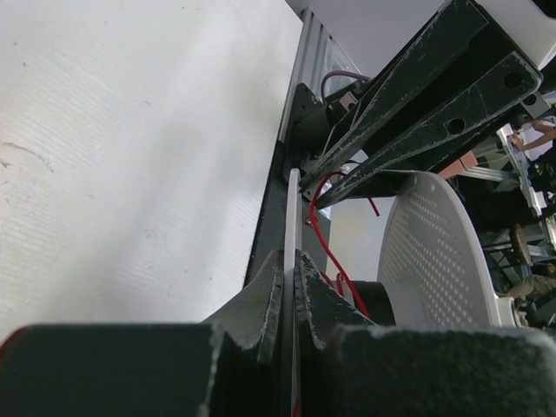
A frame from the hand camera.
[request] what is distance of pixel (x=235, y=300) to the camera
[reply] It's roughly 9.5 cm from the lens.
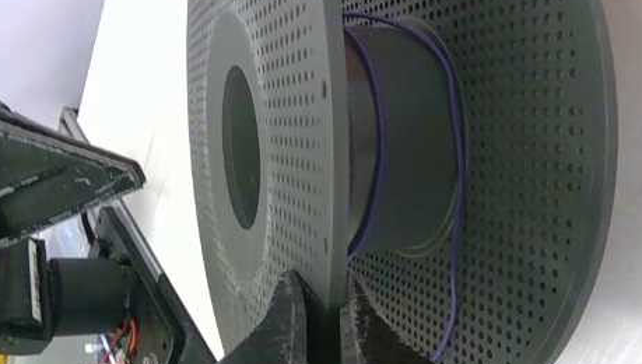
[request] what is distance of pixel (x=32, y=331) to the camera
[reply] It's roughly 45.5 cm from the lens.
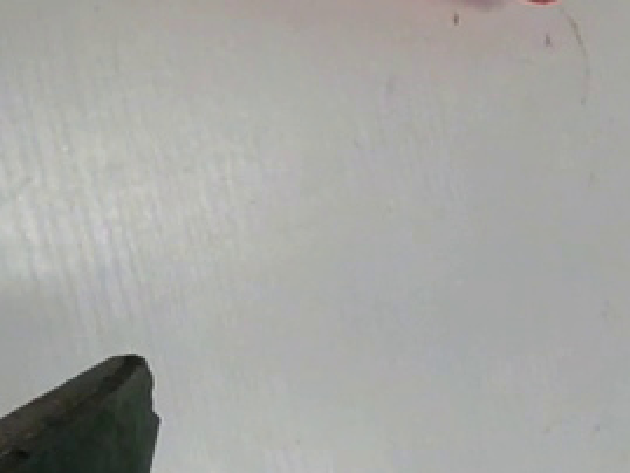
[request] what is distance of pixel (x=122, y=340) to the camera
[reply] It's roughly 32.7 cm from the lens.
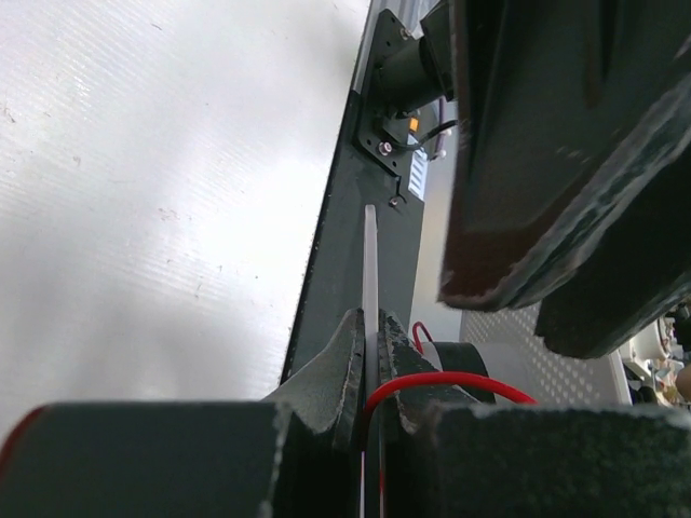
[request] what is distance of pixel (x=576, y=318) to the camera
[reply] It's roughly 9.4 cm from the lens.
